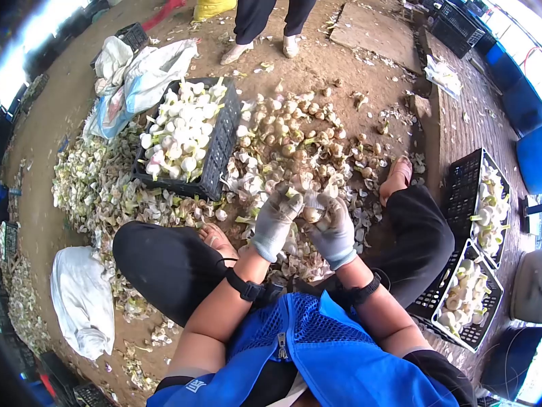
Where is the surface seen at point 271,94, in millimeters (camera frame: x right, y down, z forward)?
(-8, -524, 902)

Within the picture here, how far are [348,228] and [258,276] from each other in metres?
0.185

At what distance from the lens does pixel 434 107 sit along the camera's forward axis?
0.816 metres

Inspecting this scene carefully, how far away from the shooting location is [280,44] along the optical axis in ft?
3.242

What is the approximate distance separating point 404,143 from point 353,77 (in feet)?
1.573

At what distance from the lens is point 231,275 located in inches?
13.94

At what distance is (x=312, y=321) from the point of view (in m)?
0.269

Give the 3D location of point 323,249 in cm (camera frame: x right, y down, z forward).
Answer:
(9.3, 8.2, 35.7)

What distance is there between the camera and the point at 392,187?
692 mm

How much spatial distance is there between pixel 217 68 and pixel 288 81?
1.394ft

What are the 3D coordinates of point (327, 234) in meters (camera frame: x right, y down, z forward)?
(0.101, 0.057, 0.362)

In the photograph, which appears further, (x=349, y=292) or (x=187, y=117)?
(x=187, y=117)

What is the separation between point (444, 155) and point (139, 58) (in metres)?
1.773

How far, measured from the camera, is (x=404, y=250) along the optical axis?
0.415 m

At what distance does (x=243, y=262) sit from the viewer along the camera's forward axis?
0.355 metres

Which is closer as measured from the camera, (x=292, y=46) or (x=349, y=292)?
(x=349, y=292)

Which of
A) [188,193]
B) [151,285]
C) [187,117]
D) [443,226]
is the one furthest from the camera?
[188,193]

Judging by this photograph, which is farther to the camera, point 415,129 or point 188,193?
point 415,129

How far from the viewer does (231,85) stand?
67.2cm

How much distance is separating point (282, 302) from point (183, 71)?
1178mm

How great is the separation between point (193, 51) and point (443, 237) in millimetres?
1394

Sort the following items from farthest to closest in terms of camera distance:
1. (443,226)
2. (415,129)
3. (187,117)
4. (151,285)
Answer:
(415,129)
(187,117)
(443,226)
(151,285)

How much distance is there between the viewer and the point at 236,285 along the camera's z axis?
0.345 meters
